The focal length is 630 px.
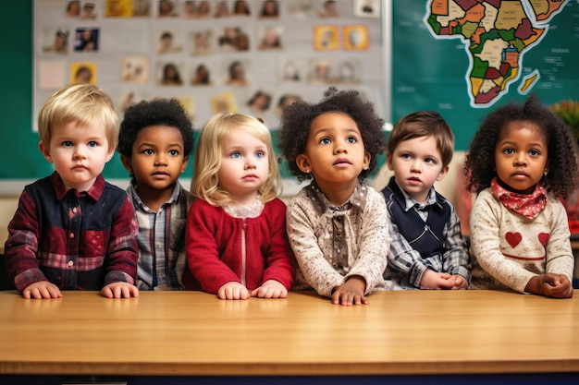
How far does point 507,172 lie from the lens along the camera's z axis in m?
1.80

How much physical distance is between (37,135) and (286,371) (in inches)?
118

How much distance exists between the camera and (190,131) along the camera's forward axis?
2.02m

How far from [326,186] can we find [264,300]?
0.39 meters

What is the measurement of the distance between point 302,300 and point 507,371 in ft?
1.94

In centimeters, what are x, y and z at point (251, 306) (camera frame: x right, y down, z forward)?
(-9, 26, 144)

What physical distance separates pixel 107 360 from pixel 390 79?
113 inches

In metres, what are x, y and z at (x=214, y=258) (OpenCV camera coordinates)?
(-0.20, 0.18, 1.71)

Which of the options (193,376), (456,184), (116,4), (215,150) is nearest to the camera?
(193,376)

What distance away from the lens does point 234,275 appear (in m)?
1.67

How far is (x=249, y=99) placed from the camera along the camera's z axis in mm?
3641

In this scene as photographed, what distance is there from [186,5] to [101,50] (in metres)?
0.55

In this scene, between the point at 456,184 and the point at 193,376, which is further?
the point at 456,184

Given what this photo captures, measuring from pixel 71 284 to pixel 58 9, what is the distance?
2.39 metres

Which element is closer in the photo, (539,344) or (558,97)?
(539,344)

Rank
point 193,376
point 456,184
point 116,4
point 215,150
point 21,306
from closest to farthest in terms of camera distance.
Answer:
point 193,376
point 21,306
point 215,150
point 456,184
point 116,4

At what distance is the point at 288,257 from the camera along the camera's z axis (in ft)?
5.79

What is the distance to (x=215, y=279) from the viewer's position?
5.35 feet

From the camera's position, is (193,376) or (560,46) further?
(560,46)

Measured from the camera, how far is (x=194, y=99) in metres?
3.65

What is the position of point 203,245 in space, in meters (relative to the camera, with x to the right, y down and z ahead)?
(-0.23, 0.14, 1.74)

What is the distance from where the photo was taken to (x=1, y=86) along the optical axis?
358 centimetres

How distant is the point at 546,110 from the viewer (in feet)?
6.15
